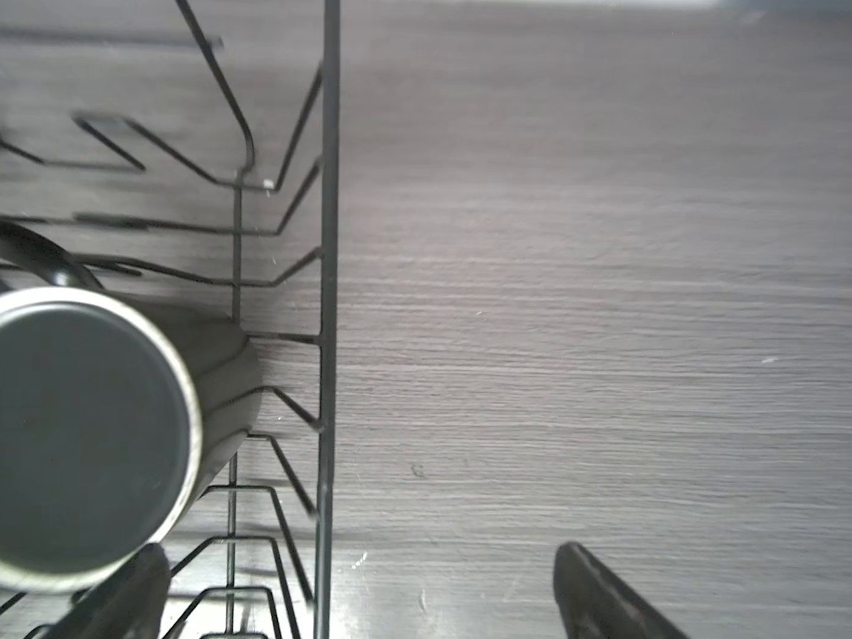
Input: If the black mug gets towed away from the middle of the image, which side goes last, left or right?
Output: right
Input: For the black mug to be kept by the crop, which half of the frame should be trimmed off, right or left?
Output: right
